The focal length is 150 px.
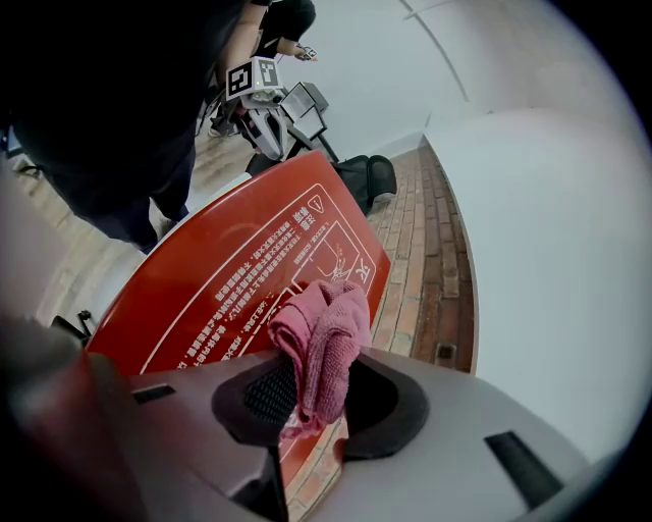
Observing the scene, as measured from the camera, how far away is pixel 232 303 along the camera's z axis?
8.4cm

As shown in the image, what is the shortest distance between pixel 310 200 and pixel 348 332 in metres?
0.116

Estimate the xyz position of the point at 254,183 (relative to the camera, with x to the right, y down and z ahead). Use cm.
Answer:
(-5.2, -6.3, 10.2)

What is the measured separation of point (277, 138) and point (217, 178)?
1357mm

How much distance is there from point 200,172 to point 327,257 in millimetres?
1633

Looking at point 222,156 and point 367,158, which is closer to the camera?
point 367,158

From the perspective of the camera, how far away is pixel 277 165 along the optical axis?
11.9cm

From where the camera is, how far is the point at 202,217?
0.077m

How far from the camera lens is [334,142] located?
82.27 inches

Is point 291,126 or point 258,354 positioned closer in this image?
point 258,354

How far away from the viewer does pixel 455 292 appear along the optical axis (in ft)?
1.173

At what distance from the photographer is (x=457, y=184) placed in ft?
1.435

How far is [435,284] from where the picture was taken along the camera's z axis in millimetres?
414

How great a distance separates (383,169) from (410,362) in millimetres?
1108

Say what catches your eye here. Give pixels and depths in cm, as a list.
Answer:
- red box [234,280]: 8.7 cm
- pink cloth [324,336]: 8.3 cm

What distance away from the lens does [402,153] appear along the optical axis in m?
1.670

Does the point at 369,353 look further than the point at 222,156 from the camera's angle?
No

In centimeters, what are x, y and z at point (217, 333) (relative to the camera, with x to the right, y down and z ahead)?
(-6.1, 3.9, 7.4)
